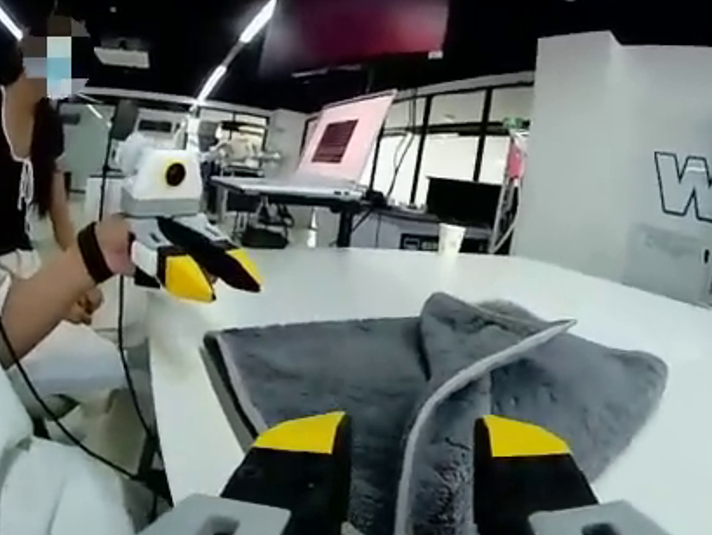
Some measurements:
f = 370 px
What's the distance from my viewpoint to the spot at (305,490) in mm? Leave out the unit. -> 76
What's the distance from my viewpoint to the spot at (413,366) in mm? Leave out the unit. -> 264
What's the distance from my viewpoint to the spot at (711,215) in mm? Leave out the unit. -> 1613
What's the distance from my viewpoint to the spot at (690,108) in mm? Leave out the unit. -> 1638
What's the distance from my viewpoint to the spot at (587,309) in mm? Leave out the unit. -> 561
What's the distance from my viewpoint to the spot at (587,152) in mm? Leave out the unit. -> 2257
